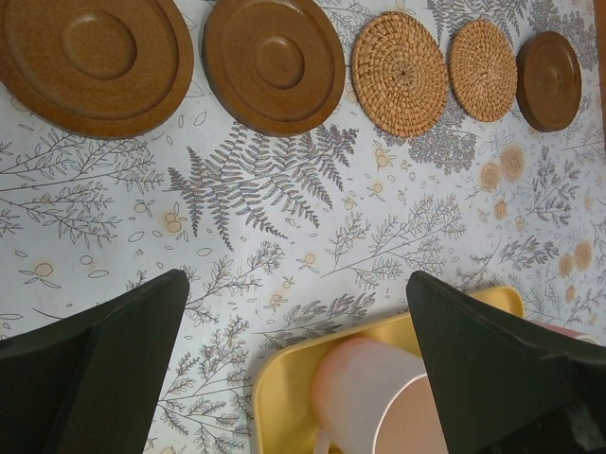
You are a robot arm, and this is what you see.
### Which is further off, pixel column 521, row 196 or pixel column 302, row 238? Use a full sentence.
Between pixel column 521, row 196 and pixel column 302, row 238, the object deeper in the scene is pixel column 521, row 196.

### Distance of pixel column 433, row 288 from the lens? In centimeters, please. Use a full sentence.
The distance between the camera and pixel column 433, row 288 comes out to 12cm.

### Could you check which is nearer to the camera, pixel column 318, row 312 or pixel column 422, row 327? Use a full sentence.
The nearer to the camera, of pixel column 318, row 312 and pixel column 422, row 327, is pixel column 422, row 327.

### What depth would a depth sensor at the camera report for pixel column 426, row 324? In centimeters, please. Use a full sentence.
Pixel column 426, row 324 lies at roughly 13cm from the camera.

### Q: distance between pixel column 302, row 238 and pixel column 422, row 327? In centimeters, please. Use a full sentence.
Pixel column 302, row 238 and pixel column 422, row 327 are 17cm apart.

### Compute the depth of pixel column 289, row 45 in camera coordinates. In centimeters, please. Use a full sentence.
The estimated depth of pixel column 289, row 45 from the camera is 27cm.

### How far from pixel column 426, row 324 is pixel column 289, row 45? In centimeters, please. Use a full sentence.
The distance separating pixel column 289, row 45 and pixel column 426, row 324 is roughly 23cm.

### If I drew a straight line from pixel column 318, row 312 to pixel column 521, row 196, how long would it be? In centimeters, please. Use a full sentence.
A straight line from pixel column 318, row 312 to pixel column 521, row 196 would be 28cm long.

